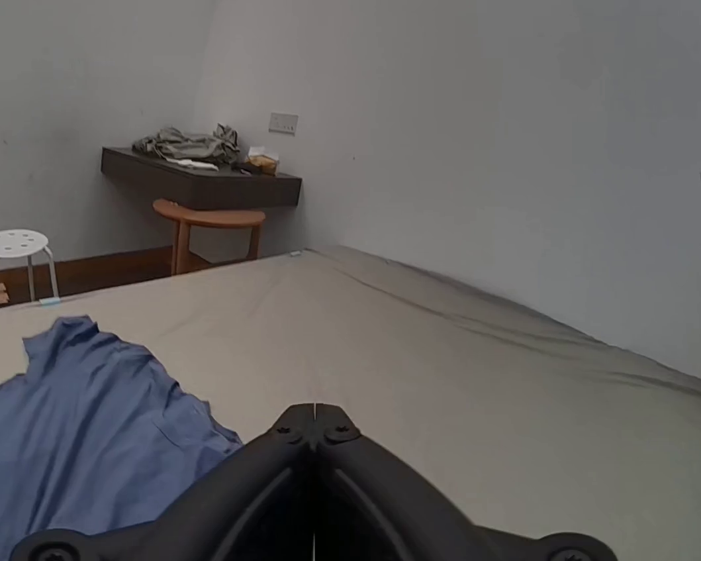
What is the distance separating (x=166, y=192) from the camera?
1354 mm

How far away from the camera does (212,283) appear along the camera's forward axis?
39.62 inches

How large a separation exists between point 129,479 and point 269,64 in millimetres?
1896

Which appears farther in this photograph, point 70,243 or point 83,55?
point 70,243

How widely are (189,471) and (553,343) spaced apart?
42.17 inches

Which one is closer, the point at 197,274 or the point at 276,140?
the point at 197,274

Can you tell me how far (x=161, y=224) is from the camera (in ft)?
7.03

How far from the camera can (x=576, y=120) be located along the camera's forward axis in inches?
42.72

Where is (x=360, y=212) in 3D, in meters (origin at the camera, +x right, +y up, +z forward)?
(0.045, 0.293, 1.600)

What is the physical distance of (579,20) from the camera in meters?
0.97

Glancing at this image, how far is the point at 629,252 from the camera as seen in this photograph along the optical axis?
1.08 metres

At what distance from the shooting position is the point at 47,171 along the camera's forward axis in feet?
4.68

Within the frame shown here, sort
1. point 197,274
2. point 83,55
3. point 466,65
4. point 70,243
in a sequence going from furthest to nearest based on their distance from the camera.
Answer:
1. point 70,243
2. point 83,55
3. point 466,65
4. point 197,274

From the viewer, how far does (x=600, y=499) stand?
19.24 inches

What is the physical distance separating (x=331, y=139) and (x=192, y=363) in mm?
1255

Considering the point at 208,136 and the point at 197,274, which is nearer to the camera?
the point at 197,274

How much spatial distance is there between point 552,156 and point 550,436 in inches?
37.30

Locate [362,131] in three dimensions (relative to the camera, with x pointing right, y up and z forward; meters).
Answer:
(0.058, 0.633, 1.519)

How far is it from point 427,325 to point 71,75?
1982 millimetres

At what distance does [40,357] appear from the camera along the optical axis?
1.659ft

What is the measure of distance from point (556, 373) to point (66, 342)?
1141 mm

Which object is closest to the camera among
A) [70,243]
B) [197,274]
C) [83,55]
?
[197,274]

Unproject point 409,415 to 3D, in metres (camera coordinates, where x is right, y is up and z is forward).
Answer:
(0.110, -0.247, 0.660)
